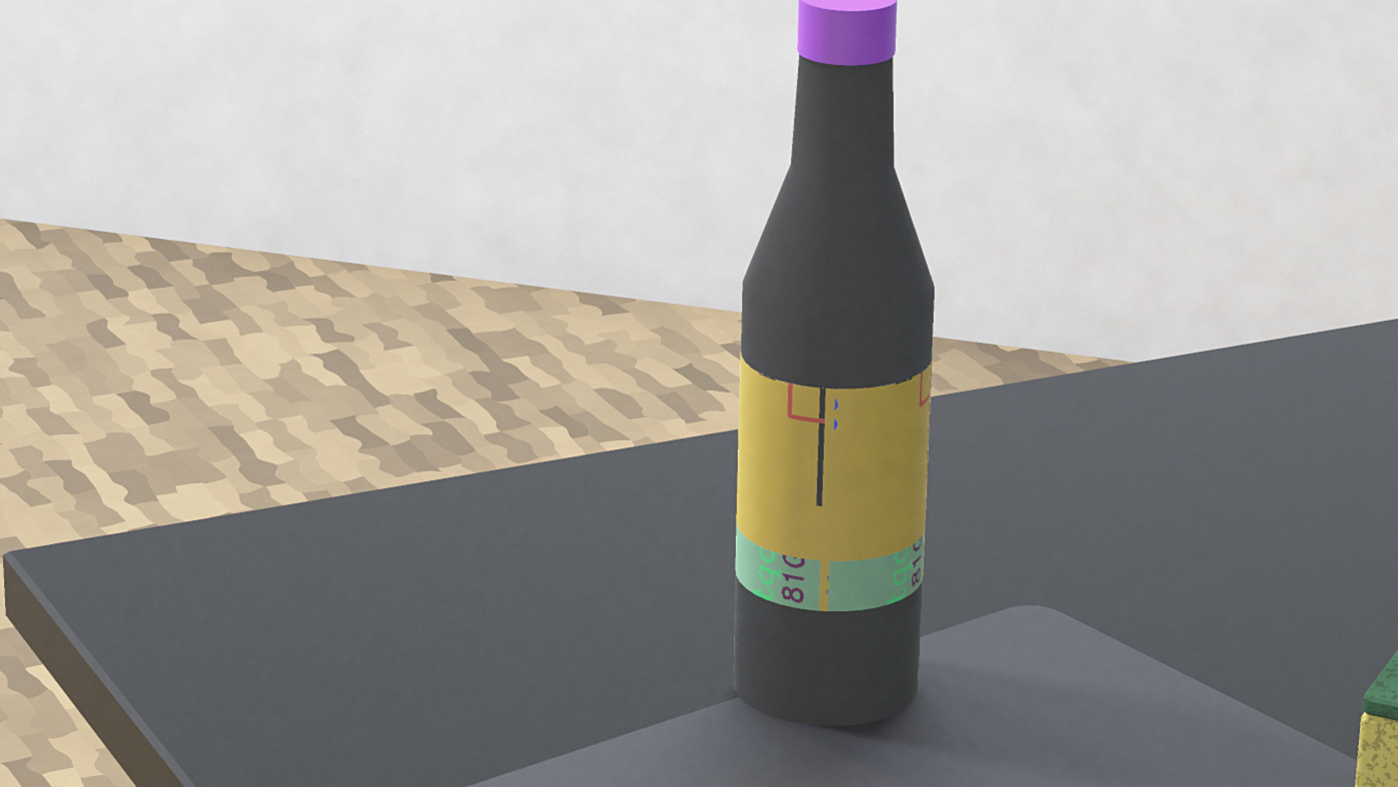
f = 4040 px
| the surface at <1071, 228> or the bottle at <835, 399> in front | the bottle at <835, 399> |
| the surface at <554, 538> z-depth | 1.42 m |
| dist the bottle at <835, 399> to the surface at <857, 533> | 0.05 m |
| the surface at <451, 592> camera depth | 1.38 m |
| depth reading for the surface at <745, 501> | 1.27 m |
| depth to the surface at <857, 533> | 1.26 m |
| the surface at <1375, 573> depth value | 1.41 m |
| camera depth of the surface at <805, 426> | 1.25 m |
